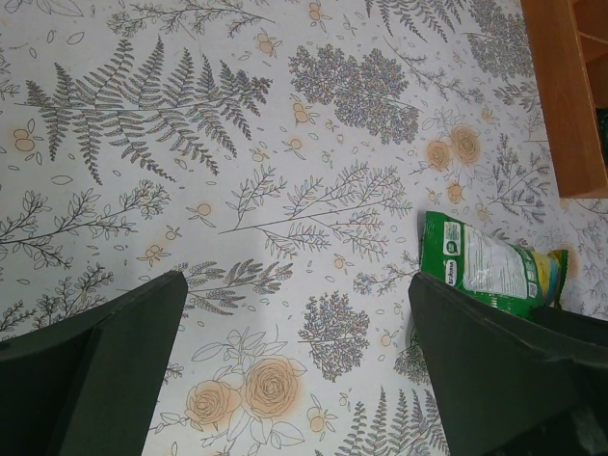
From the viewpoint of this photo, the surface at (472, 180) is 36.5 cm away.
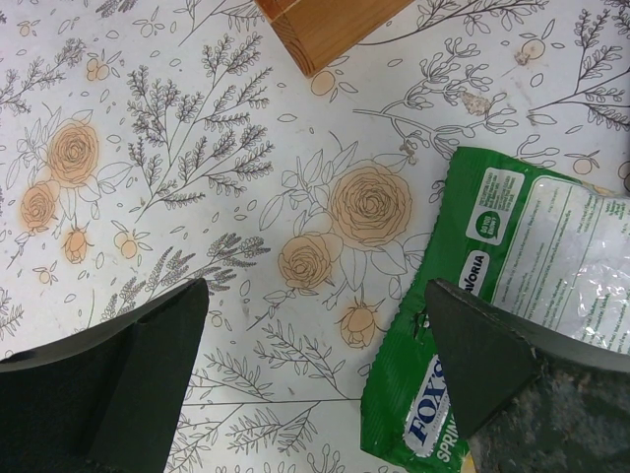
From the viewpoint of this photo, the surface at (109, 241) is 22.0 cm away.
